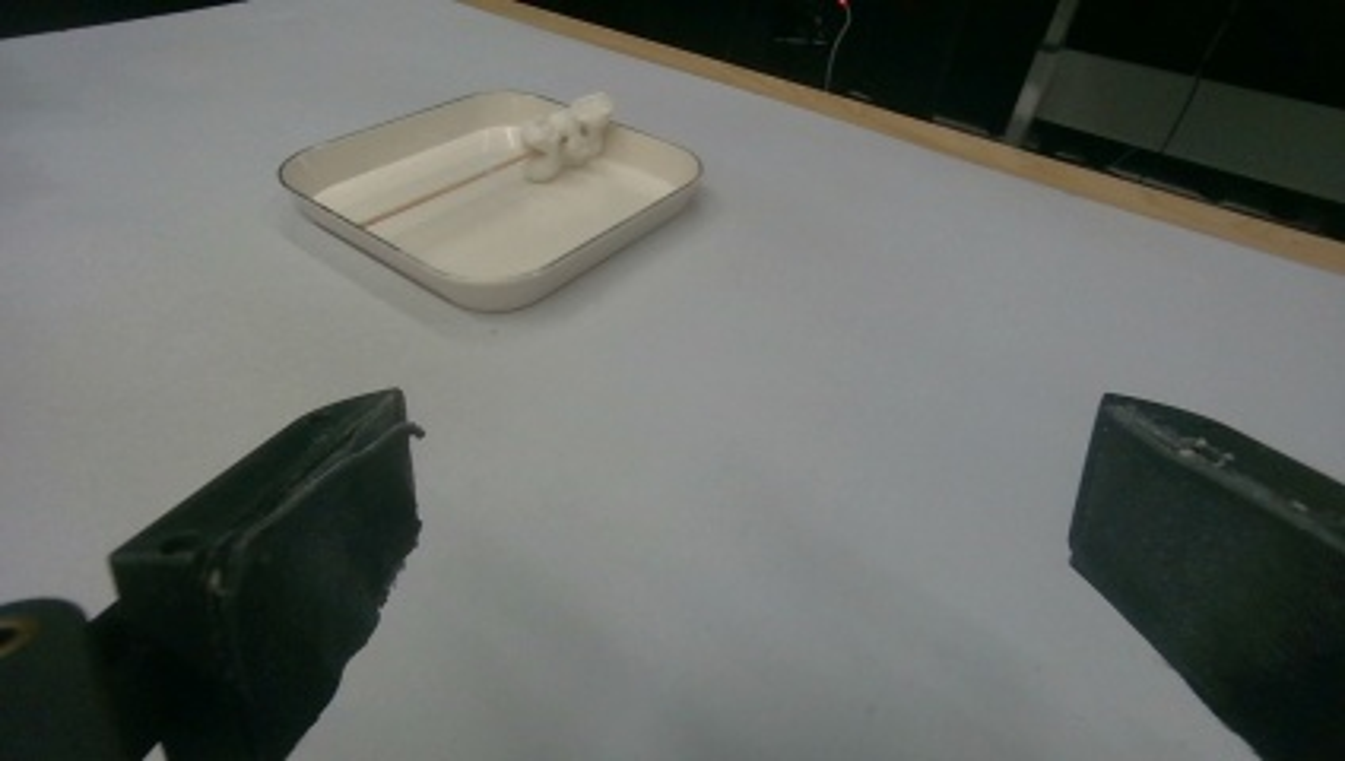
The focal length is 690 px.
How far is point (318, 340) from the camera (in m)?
0.245
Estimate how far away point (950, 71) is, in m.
1.598
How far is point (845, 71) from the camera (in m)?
1.757
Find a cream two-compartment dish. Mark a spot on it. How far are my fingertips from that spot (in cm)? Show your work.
Where the fingertips would meet: at (725, 433), depth ≈ 11.2 cm
Cream two-compartment dish: at (433, 185), depth ≈ 33.0 cm
Forward = object depth - fingertip depth = 33.0 - 11.2 = 21.8 cm
Right of the fingertips ≈ -12.3 cm
Down from the fingertips ≈ -10.3 cm
Total distance = sqrt(forward^2 + right^2 + down^2) = sqrt(21.8^2 + (-12.3)^2 + (-10.3)^2) = 27.1 cm
